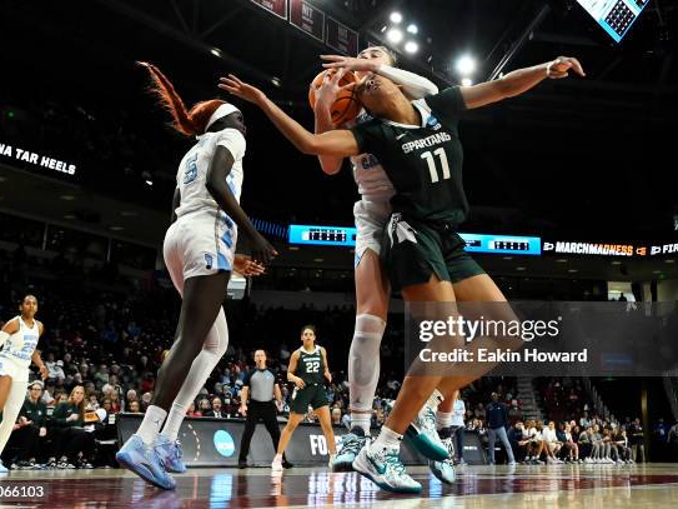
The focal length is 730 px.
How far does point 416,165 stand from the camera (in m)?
3.44

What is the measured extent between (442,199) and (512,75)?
2.54ft

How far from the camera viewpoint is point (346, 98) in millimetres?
3830

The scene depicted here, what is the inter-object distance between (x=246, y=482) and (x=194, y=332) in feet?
4.85

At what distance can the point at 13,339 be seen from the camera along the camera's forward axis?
23.4 feet

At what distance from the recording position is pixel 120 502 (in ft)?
8.63

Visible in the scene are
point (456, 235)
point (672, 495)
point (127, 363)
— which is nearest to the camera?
point (672, 495)

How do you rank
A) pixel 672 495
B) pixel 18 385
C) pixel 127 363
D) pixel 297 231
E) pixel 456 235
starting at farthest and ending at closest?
pixel 297 231 > pixel 127 363 > pixel 18 385 > pixel 456 235 > pixel 672 495

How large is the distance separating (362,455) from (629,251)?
26.2 metres

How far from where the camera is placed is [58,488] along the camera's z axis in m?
3.50

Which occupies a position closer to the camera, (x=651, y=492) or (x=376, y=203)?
(x=651, y=492)

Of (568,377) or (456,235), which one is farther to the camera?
(568,377)

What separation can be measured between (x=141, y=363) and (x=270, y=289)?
12.1m

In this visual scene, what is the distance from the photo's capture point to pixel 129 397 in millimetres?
11205

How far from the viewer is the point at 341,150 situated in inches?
130

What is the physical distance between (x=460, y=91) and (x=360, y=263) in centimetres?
103

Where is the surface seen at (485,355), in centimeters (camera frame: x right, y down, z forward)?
(71, 49, 356)

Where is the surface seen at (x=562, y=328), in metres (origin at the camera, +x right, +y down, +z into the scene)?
(8.24, 2.72, 26.93)

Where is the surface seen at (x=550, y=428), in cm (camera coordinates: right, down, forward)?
(526, 432, 1818)

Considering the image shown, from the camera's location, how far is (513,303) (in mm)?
24588

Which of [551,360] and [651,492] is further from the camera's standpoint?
[551,360]

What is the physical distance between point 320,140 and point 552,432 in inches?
654

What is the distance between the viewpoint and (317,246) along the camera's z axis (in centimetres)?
2533
